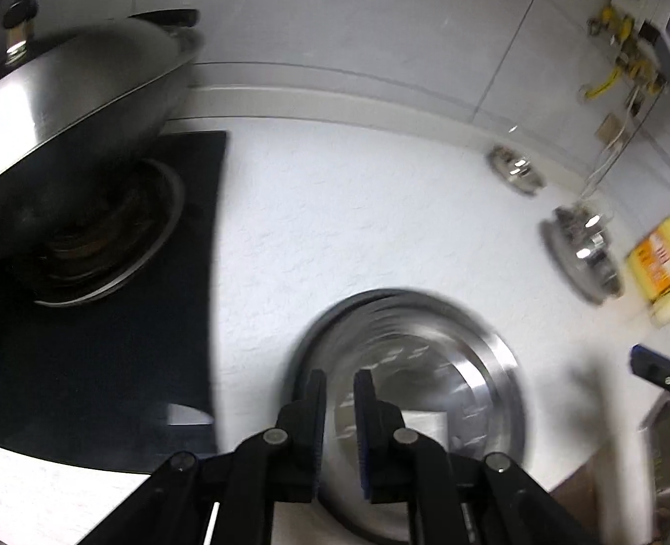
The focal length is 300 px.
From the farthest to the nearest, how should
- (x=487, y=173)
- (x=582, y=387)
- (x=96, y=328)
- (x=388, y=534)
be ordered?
(x=487, y=173), (x=582, y=387), (x=96, y=328), (x=388, y=534)

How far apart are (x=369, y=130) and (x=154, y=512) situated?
1.696ft

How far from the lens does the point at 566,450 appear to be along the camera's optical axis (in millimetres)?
222

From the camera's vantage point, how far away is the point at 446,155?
0.496 m

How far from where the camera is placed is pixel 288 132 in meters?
0.398

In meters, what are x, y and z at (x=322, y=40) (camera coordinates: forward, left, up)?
(0.322, 0.018, 0.312)

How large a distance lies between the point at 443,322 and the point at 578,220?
0.422m

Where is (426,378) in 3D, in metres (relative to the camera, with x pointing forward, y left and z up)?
(0.221, -0.072, -0.082)

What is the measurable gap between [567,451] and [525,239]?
0.328m

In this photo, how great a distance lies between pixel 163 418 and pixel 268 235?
0.183 m

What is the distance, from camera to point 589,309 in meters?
0.374

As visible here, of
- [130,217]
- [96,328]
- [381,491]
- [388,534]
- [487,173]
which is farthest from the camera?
[487,173]

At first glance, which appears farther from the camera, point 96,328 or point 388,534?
point 96,328

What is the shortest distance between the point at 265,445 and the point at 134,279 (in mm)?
200

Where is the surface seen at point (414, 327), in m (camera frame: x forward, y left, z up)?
(0.240, -0.065, -0.044)

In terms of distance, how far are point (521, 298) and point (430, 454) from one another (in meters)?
0.346

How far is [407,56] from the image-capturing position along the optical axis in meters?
0.362

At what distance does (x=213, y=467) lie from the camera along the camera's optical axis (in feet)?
0.220

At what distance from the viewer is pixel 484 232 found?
395 millimetres

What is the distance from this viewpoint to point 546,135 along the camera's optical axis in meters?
0.524

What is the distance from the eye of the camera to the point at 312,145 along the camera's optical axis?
391 millimetres

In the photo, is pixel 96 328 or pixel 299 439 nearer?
pixel 299 439

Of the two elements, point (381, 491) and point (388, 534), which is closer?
point (381, 491)
